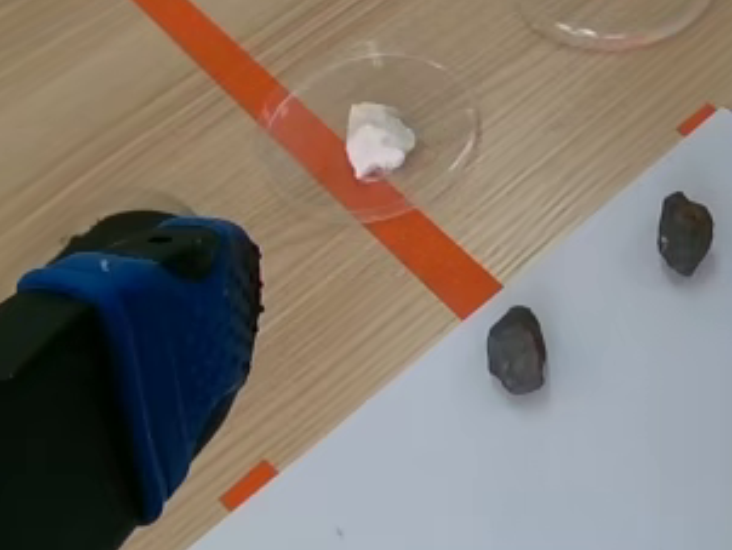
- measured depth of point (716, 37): 0.38 m
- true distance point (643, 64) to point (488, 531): 0.20 m
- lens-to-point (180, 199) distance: 0.40 m
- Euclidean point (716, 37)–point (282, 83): 0.19 m
